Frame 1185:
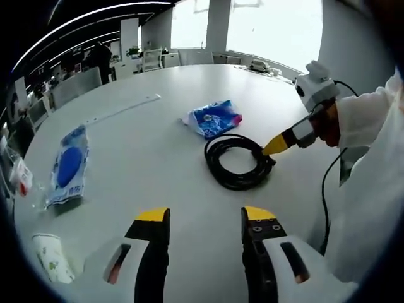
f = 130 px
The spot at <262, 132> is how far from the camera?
Around 300 millimetres

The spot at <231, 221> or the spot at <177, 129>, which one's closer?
The spot at <231, 221>

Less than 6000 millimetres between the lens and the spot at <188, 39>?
Yes

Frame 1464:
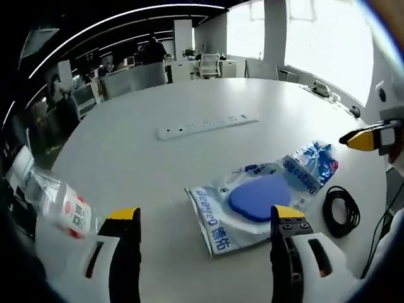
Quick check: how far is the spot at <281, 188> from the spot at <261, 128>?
Around 206 millimetres

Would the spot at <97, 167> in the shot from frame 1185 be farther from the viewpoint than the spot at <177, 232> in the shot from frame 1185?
Yes

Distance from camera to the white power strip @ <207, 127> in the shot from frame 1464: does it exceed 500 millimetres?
No

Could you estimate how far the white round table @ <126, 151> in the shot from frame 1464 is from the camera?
Around 280 millimetres

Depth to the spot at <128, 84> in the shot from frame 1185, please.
Around 548 millimetres

